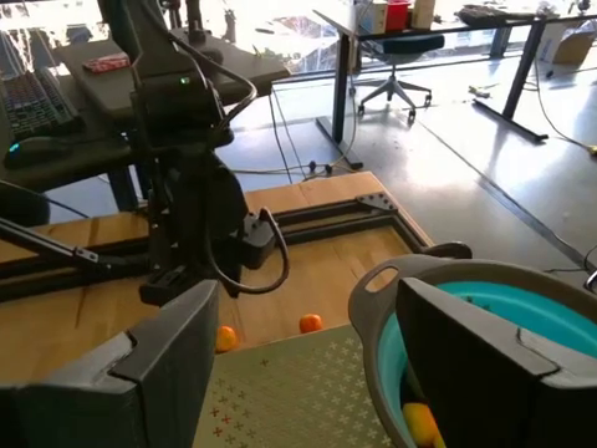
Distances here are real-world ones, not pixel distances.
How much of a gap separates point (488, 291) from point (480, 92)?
3.61 metres

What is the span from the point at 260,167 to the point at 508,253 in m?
1.47

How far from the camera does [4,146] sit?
0.81m

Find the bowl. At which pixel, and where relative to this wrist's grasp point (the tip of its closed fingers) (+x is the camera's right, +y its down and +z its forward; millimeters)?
(516, 310), offset (171, 51, 222)

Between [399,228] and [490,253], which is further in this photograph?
[490,253]

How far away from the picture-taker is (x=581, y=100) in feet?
11.18

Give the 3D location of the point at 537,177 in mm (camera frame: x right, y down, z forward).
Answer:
(1440, -282, 2492)

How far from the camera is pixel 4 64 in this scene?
2960mm

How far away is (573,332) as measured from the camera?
0.31 m

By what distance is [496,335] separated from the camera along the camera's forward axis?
0.240ft

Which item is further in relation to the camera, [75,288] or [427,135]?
[427,135]

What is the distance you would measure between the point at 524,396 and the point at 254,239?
0.36m

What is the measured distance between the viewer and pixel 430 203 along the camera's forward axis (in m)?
2.29

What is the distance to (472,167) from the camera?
102.25 inches

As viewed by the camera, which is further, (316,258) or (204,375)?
(316,258)

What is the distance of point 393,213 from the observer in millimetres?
744

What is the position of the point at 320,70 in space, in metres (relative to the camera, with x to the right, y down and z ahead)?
(0.189, -1.375, 3.607)

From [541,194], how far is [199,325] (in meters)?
2.67
